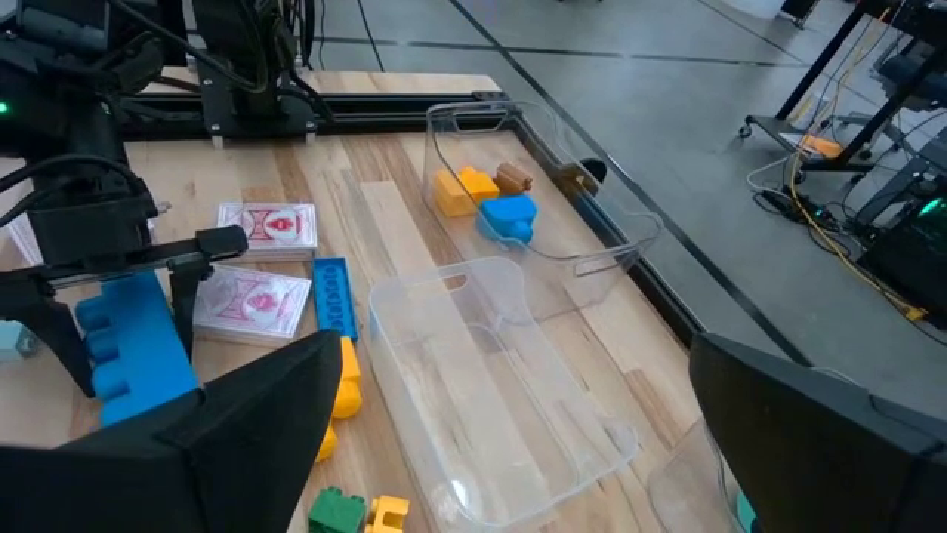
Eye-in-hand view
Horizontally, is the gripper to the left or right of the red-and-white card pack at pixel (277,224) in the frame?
right
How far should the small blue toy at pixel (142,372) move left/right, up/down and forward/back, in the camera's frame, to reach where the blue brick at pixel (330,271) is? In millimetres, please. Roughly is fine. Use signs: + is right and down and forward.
[+96, -70, +125]
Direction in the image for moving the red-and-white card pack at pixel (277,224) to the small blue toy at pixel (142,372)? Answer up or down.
down
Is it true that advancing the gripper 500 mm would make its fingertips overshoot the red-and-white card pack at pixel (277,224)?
yep
